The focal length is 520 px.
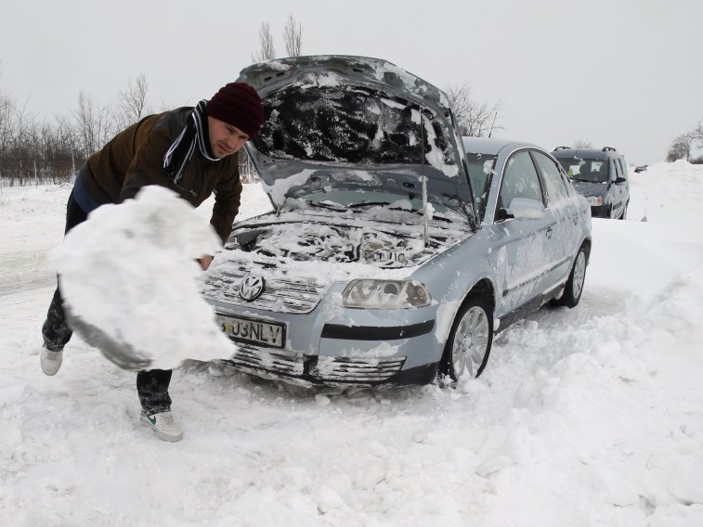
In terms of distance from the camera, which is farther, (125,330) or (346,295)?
(346,295)

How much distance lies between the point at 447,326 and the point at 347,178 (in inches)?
58.8

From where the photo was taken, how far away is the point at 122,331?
1588 millimetres

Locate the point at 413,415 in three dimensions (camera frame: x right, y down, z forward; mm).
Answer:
(343, 838, 2884)

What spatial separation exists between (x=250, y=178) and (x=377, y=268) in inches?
1184

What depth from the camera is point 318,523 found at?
6.37 feet

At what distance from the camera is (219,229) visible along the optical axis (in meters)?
2.88

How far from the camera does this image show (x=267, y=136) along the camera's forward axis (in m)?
3.76

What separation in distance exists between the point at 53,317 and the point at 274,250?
1346mm

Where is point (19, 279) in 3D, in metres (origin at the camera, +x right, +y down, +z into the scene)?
(-3.68, 0.18, 5.78)

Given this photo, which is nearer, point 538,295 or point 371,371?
point 371,371

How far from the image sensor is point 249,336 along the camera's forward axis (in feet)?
9.26

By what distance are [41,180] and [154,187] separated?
30818mm

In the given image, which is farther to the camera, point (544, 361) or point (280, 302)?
point (544, 361)

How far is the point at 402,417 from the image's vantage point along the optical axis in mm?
2843

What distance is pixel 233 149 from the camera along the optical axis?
93.6 inches

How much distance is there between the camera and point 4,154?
2778 cm

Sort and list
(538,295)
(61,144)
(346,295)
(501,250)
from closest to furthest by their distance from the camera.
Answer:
(346,295)
(501,250)
(538,295)
(61,144)

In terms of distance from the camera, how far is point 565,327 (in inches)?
180

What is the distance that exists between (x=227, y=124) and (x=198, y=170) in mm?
277

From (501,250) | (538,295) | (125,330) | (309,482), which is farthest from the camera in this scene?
(538,295)

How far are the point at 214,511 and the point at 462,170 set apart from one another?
7.52 feet

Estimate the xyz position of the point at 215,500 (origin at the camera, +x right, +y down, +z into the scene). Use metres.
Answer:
(-0.55, 0.96, 2.11)
